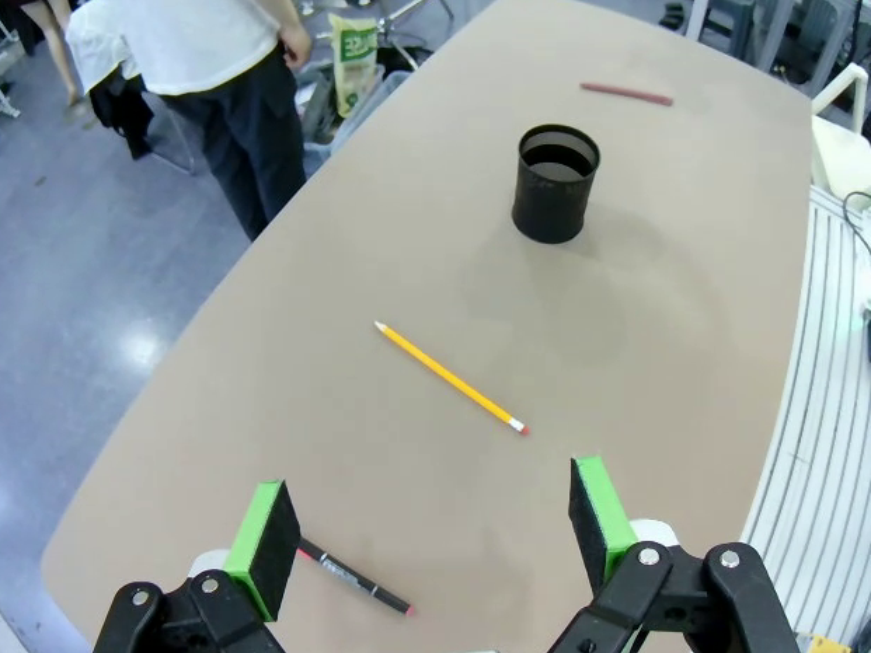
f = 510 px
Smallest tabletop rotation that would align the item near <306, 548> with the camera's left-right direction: 29°
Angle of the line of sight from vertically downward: 27°
